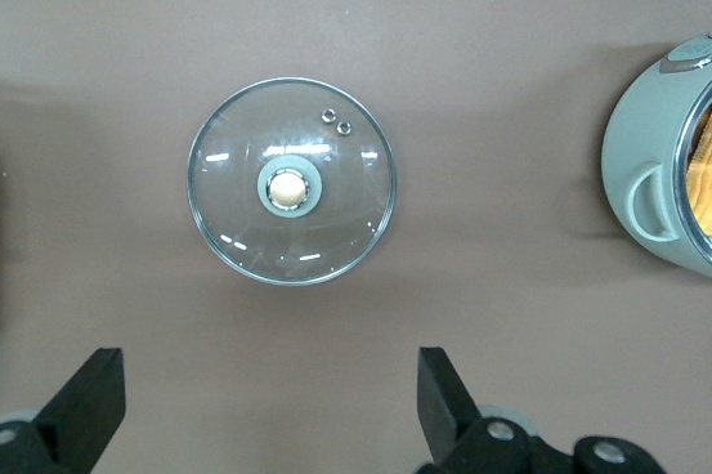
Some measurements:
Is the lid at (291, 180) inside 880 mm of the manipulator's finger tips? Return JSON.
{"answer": true}

